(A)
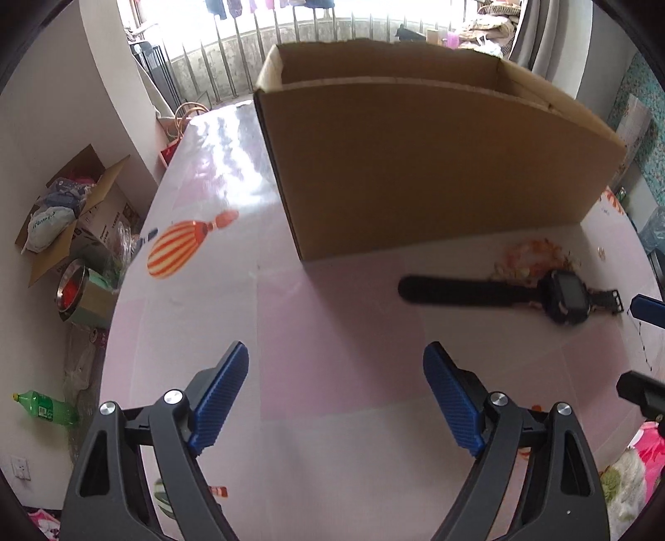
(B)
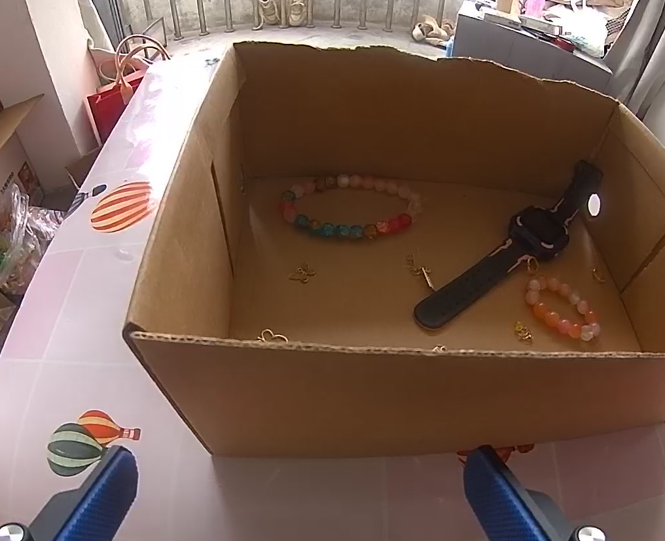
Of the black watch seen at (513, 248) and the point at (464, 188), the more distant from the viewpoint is the point at (464, 188).
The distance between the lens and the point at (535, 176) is 30 cm.
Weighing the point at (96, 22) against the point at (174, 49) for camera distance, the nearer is the point at (96, 22).
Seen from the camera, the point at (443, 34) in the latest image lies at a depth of 188 cm.
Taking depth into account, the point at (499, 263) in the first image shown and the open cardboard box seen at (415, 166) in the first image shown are 9 cm apart.
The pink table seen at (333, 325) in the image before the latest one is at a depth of 13 cm.
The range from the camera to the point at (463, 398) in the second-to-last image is 7 cm.
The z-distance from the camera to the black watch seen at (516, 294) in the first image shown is 13 cm.
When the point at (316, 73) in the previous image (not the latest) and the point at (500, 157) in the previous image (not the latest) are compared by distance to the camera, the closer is the point at (500, 157) in the previous image (not the latest).
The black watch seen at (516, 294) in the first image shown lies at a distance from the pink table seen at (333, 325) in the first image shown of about 12 cm.
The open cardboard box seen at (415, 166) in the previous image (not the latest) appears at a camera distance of 11 cm.
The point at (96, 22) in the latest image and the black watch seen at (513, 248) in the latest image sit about 138 cm from each other.
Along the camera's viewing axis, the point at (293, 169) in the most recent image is 29 cm out.
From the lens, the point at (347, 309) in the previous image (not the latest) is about 14 cm away.
